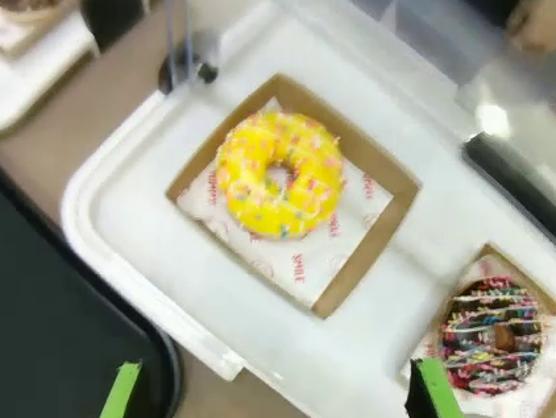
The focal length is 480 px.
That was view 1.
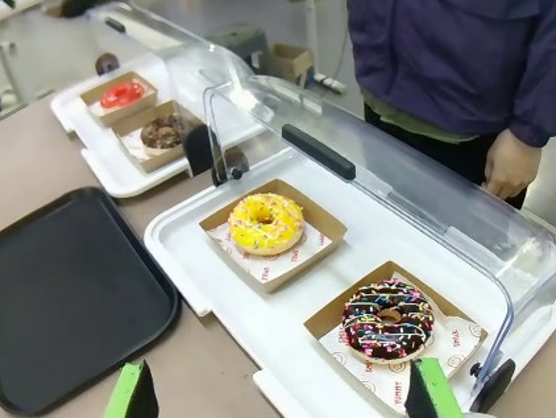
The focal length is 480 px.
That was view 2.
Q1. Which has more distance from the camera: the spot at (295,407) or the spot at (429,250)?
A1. spot at (429,250)

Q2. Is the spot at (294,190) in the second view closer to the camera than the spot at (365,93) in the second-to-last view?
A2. No.

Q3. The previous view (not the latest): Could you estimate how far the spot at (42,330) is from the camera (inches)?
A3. 12.7

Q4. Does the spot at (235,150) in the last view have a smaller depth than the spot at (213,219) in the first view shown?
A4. No.

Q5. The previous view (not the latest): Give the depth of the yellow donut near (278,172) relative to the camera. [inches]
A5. 13.8

